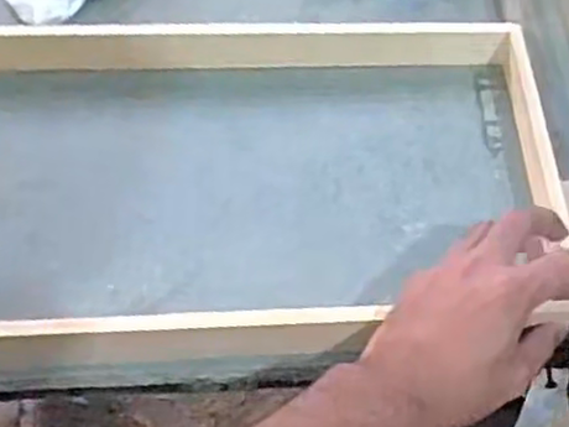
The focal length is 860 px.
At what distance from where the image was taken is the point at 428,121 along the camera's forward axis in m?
0.584

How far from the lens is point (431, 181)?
1.802 ft

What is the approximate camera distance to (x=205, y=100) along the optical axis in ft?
1.998

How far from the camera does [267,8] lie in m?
0.658

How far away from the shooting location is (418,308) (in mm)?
408

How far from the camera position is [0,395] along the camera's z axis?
498 millimetres

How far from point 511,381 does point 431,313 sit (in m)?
0.057

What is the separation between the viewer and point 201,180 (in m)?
0.560

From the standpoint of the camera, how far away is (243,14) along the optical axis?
65.6 cm

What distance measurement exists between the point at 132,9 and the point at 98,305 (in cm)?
25.4

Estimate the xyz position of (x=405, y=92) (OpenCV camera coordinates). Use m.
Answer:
(0.088, -0.085, 0.604)

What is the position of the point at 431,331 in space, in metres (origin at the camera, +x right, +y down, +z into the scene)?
(0.070, 0.055, 0.393)

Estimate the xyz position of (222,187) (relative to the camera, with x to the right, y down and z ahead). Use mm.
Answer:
(-36, -15, 555)

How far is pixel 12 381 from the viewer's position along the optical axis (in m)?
0.495

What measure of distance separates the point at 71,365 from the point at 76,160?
145 mm
